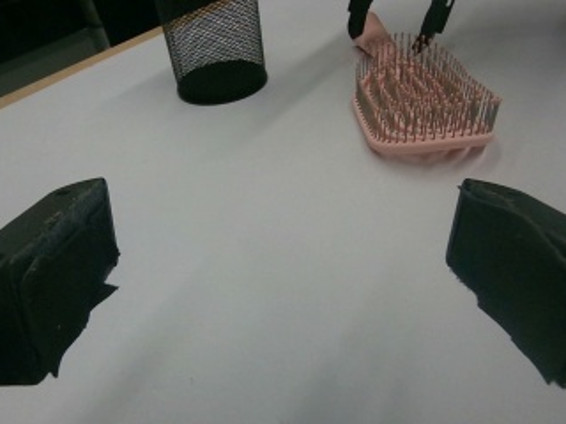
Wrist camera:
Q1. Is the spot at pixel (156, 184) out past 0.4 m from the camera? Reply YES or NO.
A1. NO

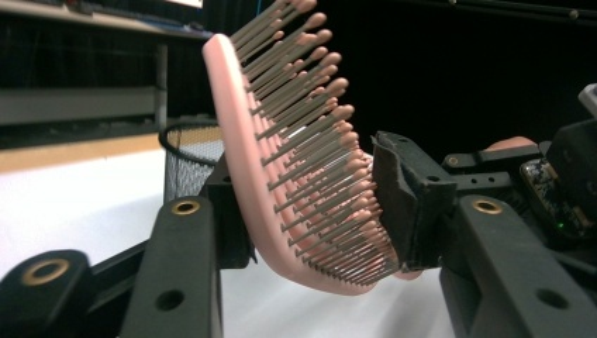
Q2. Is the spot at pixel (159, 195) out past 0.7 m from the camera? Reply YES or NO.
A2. NO

